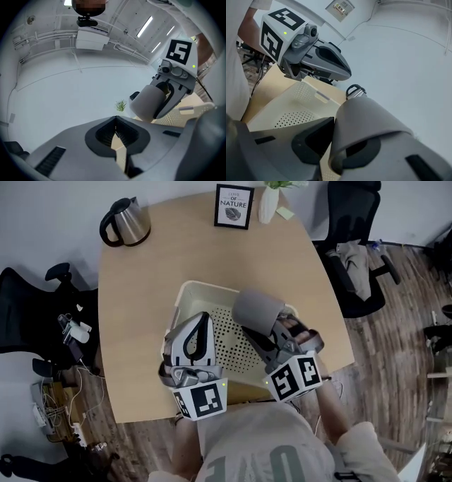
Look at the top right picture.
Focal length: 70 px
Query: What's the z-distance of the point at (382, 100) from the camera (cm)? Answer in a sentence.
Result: In this image, the depth of the point at (382, 100) is roughly 66.8 cm.
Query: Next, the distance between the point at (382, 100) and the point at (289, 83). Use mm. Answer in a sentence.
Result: The actual distance between the point at (382, 100) and the point at (289, 83) is close to 837 mm.
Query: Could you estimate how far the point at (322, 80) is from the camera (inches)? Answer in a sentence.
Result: From where the picture was taken, the point at (322, 80) is about 44.5 in away.
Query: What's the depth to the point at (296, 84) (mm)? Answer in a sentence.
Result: From where the picture was taken, the point at (296, 84) is about 232 mm away.
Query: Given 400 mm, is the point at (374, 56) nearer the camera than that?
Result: No
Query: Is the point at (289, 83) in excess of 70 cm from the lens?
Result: No
